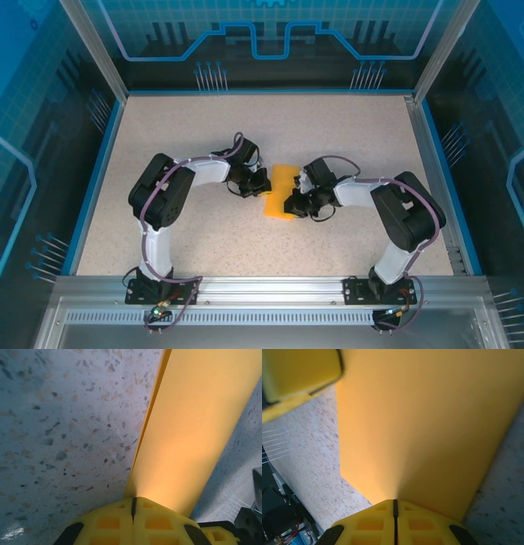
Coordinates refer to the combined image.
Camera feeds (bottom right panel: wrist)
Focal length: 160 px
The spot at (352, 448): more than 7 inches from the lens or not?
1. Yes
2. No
2

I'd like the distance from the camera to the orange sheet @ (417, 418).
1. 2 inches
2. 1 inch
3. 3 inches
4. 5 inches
3

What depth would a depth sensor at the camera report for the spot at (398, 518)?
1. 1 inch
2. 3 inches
2

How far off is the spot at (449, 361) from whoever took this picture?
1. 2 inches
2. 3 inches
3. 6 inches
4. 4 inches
1

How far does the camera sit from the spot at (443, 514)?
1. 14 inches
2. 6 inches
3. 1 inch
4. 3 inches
4

